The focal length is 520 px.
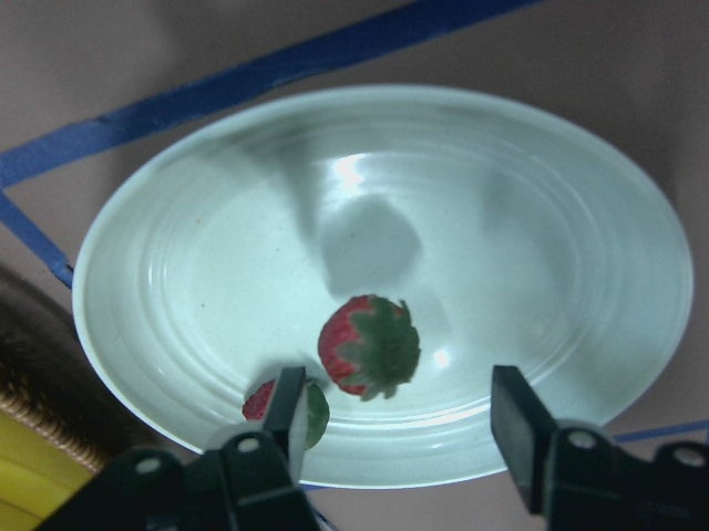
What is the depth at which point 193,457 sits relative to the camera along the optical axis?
277mm

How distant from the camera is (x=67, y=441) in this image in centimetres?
19.2

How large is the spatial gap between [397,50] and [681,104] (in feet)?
0.260

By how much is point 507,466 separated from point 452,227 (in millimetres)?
71

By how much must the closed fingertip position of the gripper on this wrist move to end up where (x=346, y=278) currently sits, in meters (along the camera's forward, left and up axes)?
(0.018, 0.017, 0.034)

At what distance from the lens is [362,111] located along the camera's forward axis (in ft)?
0.398

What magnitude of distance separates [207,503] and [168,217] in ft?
0.266

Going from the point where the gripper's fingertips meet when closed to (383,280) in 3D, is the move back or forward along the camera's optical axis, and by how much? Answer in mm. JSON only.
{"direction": "forward", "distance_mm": 20}

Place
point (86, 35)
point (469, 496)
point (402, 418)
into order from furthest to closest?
point (469, 496)
point (402, 418)
point (86, 35)

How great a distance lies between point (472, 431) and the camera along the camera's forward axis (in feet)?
0.765

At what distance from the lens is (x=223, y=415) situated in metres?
0.219

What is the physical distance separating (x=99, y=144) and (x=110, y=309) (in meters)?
0.053

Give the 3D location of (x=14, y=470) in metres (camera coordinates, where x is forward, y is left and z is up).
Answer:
(0.203, 0.137, -0.082)

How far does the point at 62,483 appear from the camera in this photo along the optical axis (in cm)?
21.6

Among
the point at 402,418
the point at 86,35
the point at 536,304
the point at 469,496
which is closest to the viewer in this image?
the point at 86,35

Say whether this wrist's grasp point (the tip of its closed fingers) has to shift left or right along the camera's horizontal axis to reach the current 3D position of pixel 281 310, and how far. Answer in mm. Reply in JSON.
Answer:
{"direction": "left", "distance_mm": 41}

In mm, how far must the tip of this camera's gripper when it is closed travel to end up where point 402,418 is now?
83

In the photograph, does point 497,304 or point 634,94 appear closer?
point 634,94

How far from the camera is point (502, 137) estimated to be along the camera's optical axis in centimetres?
12.8

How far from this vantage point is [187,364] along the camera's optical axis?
0.201 metres

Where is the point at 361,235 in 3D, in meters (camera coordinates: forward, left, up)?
(0.164, 0.001, 0.009)

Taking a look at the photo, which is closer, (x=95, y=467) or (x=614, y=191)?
(x=614, y=191)

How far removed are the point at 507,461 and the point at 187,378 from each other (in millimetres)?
127

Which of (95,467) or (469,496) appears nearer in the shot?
(95,467)

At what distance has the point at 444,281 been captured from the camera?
17.9 centimetres

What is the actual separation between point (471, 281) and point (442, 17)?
8.7 cm

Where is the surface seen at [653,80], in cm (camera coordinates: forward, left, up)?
(13.5, -7.6, 4.8)
